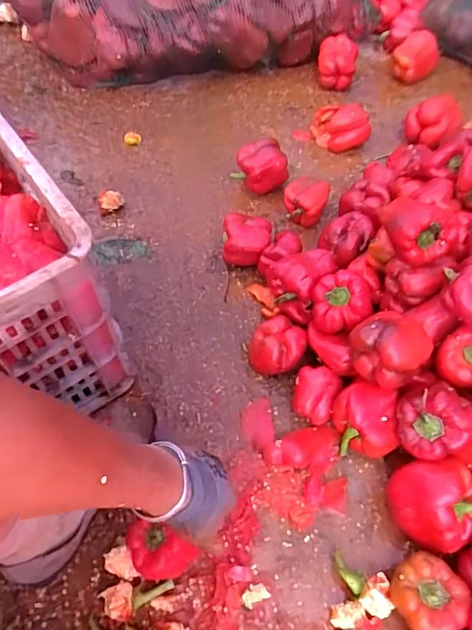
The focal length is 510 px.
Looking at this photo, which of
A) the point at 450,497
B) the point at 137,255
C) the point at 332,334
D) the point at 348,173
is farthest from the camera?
the point at 348,173

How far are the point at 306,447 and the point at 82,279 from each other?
362 millimetres

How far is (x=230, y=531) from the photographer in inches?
24.27

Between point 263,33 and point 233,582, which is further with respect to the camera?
point 263,33

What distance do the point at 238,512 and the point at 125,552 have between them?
0.14 m

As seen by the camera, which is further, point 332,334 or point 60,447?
point 332,334

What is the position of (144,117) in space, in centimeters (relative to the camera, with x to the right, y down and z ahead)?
(-19.7, -42.5, 108.9)

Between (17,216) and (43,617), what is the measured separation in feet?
1.49

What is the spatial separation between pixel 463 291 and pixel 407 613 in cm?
35.8

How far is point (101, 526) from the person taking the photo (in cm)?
62.1

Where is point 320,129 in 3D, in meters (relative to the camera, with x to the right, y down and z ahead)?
(0.172, -0.376, 1.025)

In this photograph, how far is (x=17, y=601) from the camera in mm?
579

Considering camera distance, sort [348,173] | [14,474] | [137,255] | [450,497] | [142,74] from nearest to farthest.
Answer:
1. [14,474]
2. [450,497]
3. [137,255]
4. [348,173]
5. [142,74]

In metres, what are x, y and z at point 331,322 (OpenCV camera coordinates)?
(0.130, 0.011, 0.687)

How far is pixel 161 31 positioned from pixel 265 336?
713 millimetres

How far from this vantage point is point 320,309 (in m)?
0.69

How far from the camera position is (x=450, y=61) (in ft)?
3.90

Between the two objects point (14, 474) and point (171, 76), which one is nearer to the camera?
point (14, 474)

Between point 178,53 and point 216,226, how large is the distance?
16.93 inches

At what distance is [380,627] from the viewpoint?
563 millimetres

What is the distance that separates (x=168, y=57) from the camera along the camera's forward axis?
106.9 centimetres

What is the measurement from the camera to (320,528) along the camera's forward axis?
0.62 m

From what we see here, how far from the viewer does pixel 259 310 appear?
2.632 feet
